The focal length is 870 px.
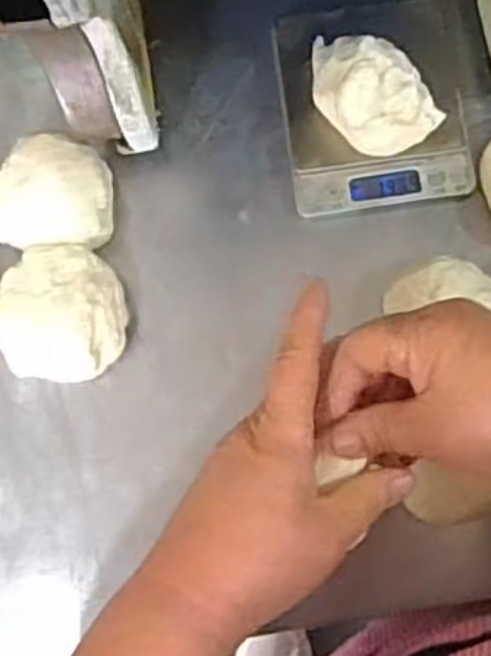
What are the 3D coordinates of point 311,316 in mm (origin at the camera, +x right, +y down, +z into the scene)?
(30, -5, 388)

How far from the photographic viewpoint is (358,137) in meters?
0.47

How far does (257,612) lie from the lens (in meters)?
0.35

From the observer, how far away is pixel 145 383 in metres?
0.50

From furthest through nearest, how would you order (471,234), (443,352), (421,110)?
(471,234) > (421,110) > (443,352)

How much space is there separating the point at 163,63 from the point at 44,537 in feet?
0.94

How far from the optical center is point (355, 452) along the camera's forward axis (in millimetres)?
386

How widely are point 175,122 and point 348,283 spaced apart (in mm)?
143

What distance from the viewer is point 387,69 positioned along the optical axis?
442 millimetres

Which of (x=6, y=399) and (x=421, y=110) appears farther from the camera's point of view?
(x=6, y=399)

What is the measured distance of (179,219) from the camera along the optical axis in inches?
20.24

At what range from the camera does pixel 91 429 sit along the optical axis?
1.650 ft

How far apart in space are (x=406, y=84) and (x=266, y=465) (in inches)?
8.47

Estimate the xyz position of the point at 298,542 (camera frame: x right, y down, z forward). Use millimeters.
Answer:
(22, 85, 354)

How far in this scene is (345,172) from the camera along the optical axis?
1.626ft

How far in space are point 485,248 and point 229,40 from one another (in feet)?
0.67

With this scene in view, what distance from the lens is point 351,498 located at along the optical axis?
375 mm

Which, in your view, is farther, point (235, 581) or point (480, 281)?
point (480, 281)

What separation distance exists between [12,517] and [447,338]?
281mm

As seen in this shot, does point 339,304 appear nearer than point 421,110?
No

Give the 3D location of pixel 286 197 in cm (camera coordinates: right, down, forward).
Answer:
(2.4, -7.7, 51.0)

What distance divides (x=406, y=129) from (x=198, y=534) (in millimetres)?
240

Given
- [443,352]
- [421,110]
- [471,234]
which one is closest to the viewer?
[443,352]
